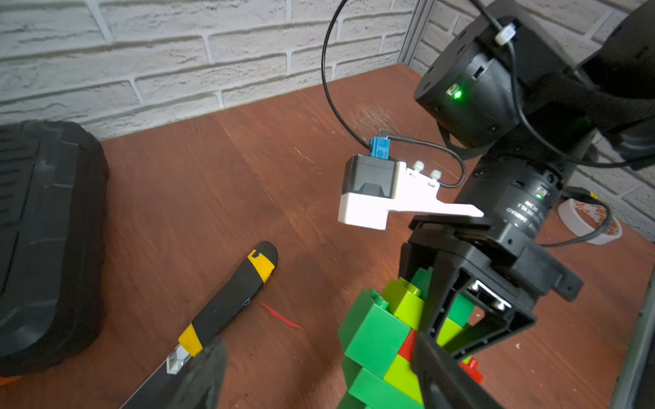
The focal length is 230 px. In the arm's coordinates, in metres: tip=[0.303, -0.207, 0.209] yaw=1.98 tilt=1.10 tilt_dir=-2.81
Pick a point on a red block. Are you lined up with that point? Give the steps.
Red block: pixel (406, 352)
Going straight down, the gripper lands at: (297, 369)
Gap right in the picture ≈ 0.069 m
Gap up in the picture ≈ 0.003 m
Picture right, in the arm's axes = (cos(yaw), sin(yaw)) = (cos(1.98), sin(1.98)) = (-0.398, 0.917)
Picture up, in the arm's axes = (-sin(yaw), cos(yaw)) = (-0.917, -0.398)
Move = gap right × picture right + gap up × picture up = 0.069 × (-0.398, 0.917) + 0.003 × (-0.917, -0.398) = (-0.030, 0.062) m
Goal = tip + move = (0.303, -0.207) + (-0.030, 0.062) = (0.273, -0.145) m
Length of the move = √((-0.030)² + 0.062²) = 0.069 m
Lined up (within 0.02 m)? 0.069 ≥ 0.02, so no
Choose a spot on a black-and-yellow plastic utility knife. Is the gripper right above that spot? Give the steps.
Black-and-yellow plastic utility knife: pixel (233, 297)
Going straight down, the gripper lands at: (297, 369)
Gap right in the picture ≈ -0.082 m
Gap up in the picture ≈ 0.066 m
Picture right, in the arm's axes = (cos(yaw), sin(yaw)) = (cos(1.98), sin(1.98)) = (-0.398, 0.917)
Picture up, in the arm's axes = (-sin(yaw), cos(yaw)) = (-0.917, -0.398)
Move = gap right × picture right + gap up × picture up = -0.082 × (-0.398, 0.917) + 0.066 × (-0.917, -0.398) = (-0.028, -0.101) m
Goal = tip + move = (0.303, -0.207) + (-0.028, -0.101) = (0.275, -0.308) m
Length of the move = √((-0.028)² + (-0.101)²) = 0.105 m
Lined up (within 0.02 m)? 0.105 ≥ 0.02, so no
